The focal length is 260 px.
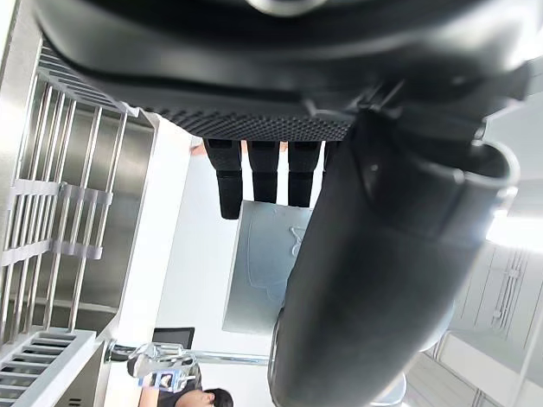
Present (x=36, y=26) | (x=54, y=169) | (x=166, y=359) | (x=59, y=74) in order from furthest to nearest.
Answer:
1. (x=166, y=359)
2. (x=54, y=169)
3. (x=59, y=74)
4. (x=36, y=26)

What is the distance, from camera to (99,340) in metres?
0.425

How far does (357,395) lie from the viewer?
0.066m

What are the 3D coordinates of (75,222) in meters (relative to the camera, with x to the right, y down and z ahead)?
(-0.274, 0.027, 0.375)

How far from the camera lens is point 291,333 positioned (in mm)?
69

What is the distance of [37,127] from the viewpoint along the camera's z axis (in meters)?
0.317

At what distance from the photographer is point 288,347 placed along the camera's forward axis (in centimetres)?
7.1

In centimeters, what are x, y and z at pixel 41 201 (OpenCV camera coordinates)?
(-29.1, -0.2, 34.1)

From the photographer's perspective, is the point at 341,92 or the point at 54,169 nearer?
the point at 341,92

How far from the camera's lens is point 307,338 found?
2.52 inches

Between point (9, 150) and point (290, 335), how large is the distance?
0.216 m

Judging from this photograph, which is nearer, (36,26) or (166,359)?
(36,26)

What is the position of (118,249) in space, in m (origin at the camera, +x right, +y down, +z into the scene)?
(-0.286, 0.087, 0.498)

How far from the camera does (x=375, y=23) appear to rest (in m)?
0.039

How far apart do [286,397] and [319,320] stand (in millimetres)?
36

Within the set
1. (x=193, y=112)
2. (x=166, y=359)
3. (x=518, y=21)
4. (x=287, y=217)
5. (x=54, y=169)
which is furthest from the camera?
(x=166, y=359)

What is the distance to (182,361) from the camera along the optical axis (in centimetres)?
48.4

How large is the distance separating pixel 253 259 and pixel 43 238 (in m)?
0.373

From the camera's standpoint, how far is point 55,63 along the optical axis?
241 millimetres

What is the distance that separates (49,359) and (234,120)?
1.352 ft

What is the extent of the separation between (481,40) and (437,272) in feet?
0.134

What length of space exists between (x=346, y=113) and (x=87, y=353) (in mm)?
479

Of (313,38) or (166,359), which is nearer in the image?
(313,38)
